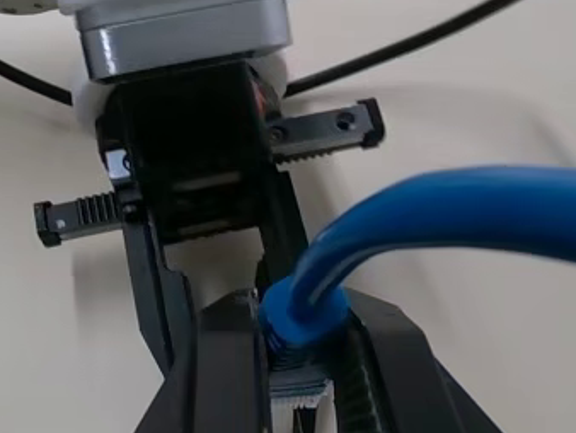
Is the spot at (154,188) more in the foreground than the spot at (290,333)? Write 1 for yes and 0 for no. 0
Tell me which of the spot at (278,299) and the spot at (258,17) sits nearer to the lens. The spot at (278,299) is closer.
The spot at (285,377) is how far from the camera? Depth: 90 mm.
In terms of depth, which comes first from the camera: the spot at (171,24) or the spot at (493,432)? The closer one is the spot at (493,432).
Quick check: how far is the spot at (258,17) from the spot at (154,188)? Roughly 57 mm in a straight line.
